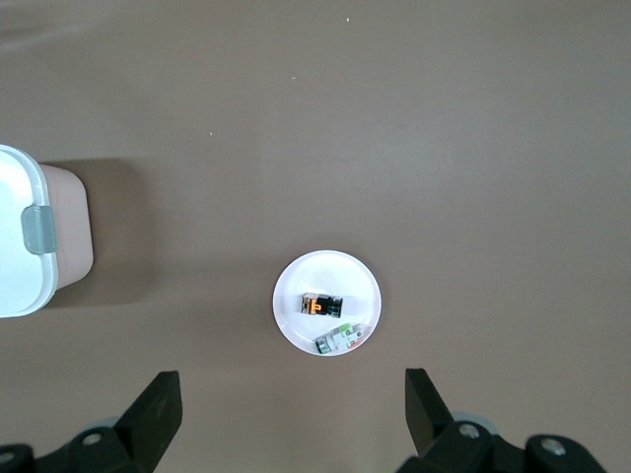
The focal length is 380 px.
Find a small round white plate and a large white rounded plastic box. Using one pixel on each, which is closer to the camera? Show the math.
Small round white plate: pixel (333, 273), depth ≈ 66.0 cm
Large white rounded plastic box: pixel (46, 256), depth ≈ 51.8 cm
Compare the depths: 51.8 < 66.0
Answer: large white rounded plastic box
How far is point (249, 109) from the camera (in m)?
0.639
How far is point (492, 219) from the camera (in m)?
0.644
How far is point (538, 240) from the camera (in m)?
0.645
